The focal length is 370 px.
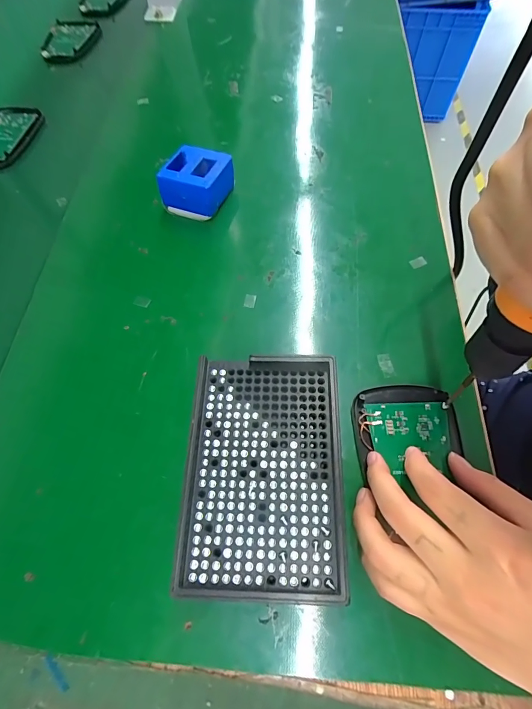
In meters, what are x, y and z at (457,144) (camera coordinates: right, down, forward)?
(0.765, -0.839, 1.485)

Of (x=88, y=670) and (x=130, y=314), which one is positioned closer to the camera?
(x=88, y=670)

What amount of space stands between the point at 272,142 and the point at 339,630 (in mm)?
414

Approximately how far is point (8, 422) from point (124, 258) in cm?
15.6

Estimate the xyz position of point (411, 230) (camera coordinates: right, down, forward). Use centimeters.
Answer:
(12.5, -10.6, 31.7)

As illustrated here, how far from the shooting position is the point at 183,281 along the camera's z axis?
306 millimetres

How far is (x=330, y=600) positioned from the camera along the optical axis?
18.2cm

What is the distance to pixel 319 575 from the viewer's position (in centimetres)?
19.5

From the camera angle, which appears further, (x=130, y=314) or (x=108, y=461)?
(x=130, y=314)

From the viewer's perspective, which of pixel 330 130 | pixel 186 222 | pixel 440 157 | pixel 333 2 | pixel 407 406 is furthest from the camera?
pixel 440 157

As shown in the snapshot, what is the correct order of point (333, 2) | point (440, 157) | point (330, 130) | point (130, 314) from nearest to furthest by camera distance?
point (130, 314)
point (330, 130)
point (333, 2)
point (440, 157)

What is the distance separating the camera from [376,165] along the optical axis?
359 mm

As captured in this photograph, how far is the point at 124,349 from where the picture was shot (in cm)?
27.8

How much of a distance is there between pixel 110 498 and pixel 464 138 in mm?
1829

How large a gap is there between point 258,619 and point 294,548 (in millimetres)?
42

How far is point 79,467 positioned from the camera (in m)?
0.24

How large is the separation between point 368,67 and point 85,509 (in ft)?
1.71

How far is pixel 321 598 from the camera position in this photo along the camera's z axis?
0.599 ft

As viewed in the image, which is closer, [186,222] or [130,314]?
[130,314]

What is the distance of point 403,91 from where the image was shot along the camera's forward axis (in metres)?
0.41

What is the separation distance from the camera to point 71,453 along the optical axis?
0.813ft

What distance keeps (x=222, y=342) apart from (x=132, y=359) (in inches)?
2.65

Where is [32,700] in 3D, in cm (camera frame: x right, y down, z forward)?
(-11.9, 17.6, 18.9)
